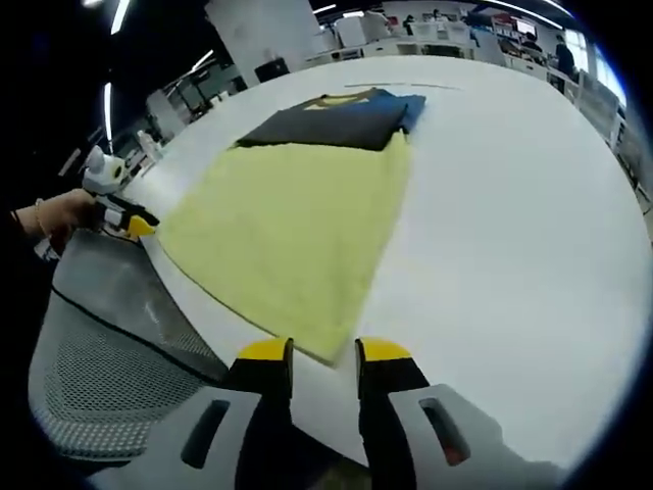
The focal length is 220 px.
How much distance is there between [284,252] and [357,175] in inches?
4.20

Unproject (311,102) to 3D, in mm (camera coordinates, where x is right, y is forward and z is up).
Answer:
(-26, 418, 326)

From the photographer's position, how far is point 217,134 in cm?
56.6

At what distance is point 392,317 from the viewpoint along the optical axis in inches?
4.82

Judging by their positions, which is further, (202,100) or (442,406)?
(202,100)

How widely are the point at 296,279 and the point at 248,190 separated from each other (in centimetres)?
16.0

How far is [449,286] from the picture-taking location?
12.0 cm

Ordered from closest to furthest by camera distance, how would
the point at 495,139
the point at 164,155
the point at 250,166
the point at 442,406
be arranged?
the point at 442,406 < the point at 495,139 < the point at 250,166 < the point at 164,155

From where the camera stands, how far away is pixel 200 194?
0.319 metres

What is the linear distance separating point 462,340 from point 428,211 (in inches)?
4.01

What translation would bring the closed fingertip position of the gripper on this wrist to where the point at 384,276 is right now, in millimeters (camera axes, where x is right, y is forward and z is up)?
(30, 13, 34)

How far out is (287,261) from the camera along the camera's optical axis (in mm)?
174

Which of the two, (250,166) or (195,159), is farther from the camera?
(195,159)

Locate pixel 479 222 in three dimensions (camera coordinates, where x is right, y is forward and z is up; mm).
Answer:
(121, 136, 18)

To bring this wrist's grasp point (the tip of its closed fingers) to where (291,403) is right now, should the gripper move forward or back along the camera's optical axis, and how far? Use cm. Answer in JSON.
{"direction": "back", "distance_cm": 2.0}

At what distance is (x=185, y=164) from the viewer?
1.663ft

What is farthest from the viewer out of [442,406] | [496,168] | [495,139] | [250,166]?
[250,166]

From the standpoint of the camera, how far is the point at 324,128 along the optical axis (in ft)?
0.971

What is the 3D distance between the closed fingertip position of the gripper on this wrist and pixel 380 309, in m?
0.028

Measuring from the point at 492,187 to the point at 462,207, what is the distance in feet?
0.153

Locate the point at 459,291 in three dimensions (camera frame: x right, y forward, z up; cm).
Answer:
(8.7, 11.5, -3.0)

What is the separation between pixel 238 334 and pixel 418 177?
8.22 inches

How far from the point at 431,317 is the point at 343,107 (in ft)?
1.205

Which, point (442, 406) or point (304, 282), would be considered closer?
point (442, 406)

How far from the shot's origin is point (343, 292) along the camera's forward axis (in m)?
0.143

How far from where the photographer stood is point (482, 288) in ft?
0.361

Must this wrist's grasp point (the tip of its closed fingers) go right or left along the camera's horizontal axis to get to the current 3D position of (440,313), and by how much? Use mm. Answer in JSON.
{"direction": "right", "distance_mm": 60}
